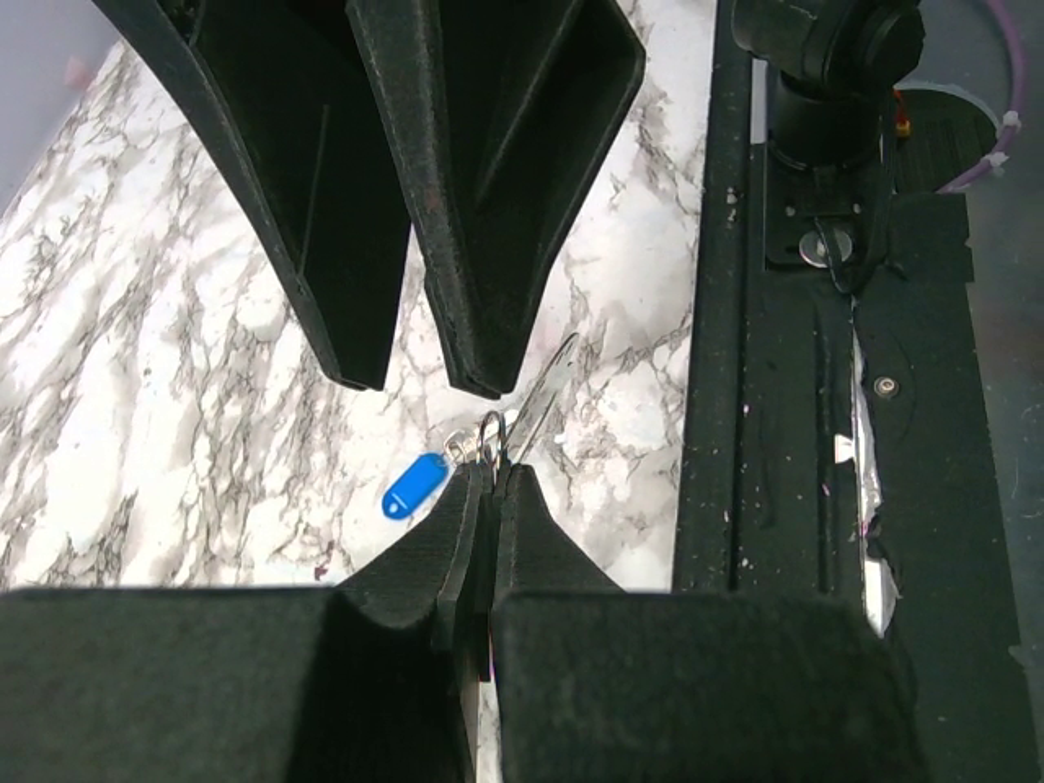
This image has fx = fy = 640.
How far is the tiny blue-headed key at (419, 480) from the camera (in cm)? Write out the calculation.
Actual size: about 5.0 cm
Edges: (386, 515), (443, 457)
Size in pixels = sqrt((443 - 386)^2 + (515 - 457)^2) = 81 px
Distance from the camera = focal length * actual size / size in pixels = 640 * 5.0 / 81 = 39.5 cm
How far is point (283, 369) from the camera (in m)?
0.469
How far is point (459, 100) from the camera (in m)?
0.116
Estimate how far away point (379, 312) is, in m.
0.153
